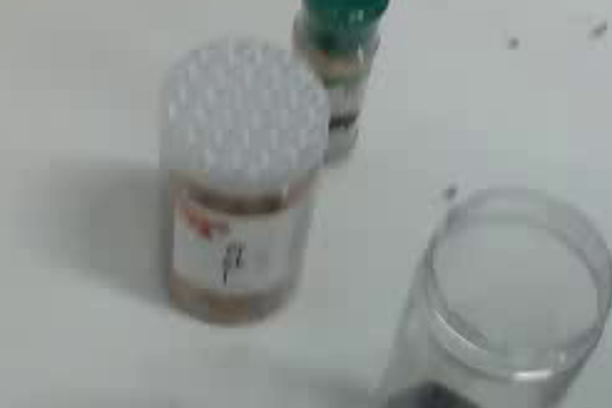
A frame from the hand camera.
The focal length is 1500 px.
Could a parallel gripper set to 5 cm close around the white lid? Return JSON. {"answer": false}
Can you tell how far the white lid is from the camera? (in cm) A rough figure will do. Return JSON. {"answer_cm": 56}
